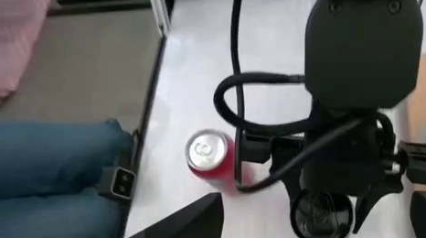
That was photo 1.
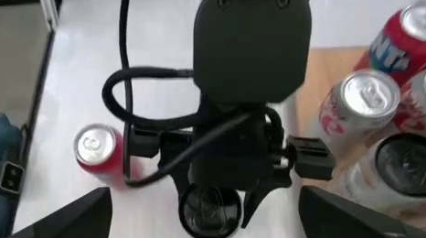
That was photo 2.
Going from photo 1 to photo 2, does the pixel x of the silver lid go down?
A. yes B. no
A. yes

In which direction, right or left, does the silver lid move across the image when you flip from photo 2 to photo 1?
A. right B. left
A. right

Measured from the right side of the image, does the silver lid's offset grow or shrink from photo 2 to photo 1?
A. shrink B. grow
A. shrink

